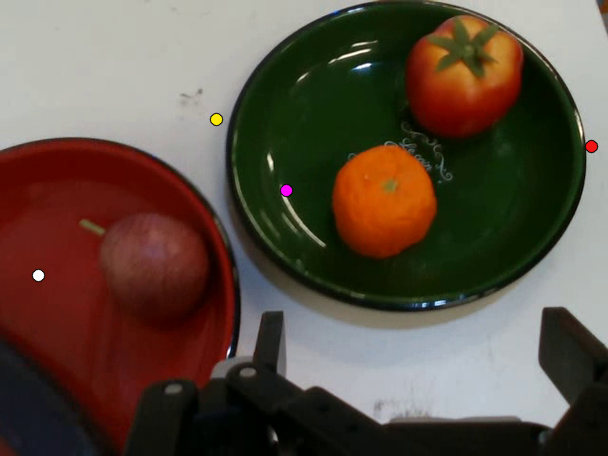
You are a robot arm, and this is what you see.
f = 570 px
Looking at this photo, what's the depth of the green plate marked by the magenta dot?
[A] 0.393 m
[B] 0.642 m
A
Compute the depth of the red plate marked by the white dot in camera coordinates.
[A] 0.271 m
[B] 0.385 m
B
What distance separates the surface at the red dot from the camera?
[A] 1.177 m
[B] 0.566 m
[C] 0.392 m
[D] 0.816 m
C
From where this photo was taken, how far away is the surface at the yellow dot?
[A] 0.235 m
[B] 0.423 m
B
